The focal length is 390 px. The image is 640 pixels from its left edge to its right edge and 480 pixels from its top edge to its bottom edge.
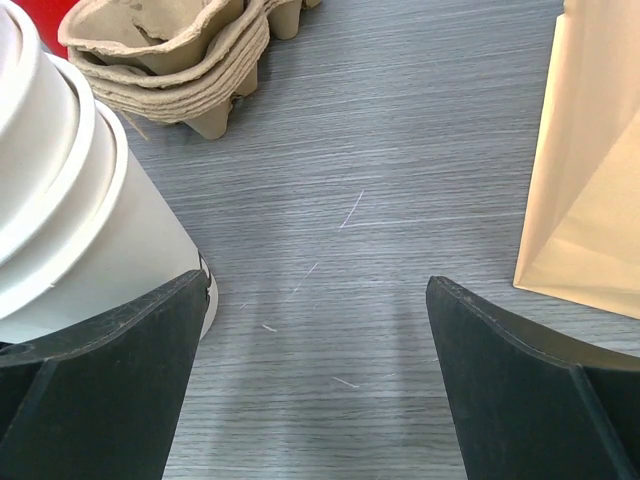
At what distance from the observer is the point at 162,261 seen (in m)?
0.146

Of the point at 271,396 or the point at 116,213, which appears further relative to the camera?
the point at 271,396

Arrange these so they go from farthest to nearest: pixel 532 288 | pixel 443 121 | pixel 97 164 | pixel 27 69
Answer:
pixel 443 121 > pixel 532 288 > pixel 97 164 > pixel 27 69

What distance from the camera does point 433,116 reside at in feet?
0.834

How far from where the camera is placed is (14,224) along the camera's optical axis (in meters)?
0.087

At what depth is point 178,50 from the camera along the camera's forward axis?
19.4cm

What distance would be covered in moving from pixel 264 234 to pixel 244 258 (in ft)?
0.060

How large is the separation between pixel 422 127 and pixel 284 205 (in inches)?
4.02

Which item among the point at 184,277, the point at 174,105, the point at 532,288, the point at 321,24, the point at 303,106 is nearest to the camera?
the point at 184,277

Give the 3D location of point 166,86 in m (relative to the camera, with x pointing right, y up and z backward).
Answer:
(-0.084, 0.083, -0.211)

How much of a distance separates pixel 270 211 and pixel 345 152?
6.2 cm

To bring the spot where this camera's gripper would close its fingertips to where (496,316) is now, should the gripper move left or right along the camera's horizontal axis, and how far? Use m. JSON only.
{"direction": "right", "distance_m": 0.048}

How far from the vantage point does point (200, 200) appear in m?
0.249

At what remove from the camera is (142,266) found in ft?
0.437

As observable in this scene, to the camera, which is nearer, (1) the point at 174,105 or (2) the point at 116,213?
(2) the point at 116,213

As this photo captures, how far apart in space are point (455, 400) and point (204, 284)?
0.320 feet

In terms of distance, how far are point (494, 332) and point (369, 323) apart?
106 millimetres

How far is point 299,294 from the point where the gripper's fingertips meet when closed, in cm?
6.1

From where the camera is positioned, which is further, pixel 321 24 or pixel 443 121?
pixel 321 24

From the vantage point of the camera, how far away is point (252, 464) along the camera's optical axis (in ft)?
0.567

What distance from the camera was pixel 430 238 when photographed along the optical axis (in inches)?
8.37

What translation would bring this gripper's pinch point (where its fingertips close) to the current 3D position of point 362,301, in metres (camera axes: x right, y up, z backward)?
(0.024, -0.014, -0.052)

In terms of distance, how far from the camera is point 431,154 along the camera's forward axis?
24.0 centimetres

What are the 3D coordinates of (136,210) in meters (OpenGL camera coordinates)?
(-0.060, 0.009, -0.125)

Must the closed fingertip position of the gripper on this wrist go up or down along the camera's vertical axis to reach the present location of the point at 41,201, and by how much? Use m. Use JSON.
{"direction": "up", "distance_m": 0.027}

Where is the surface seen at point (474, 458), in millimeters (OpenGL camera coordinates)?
(41, -59, -104)

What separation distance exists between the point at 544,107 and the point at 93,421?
267mm
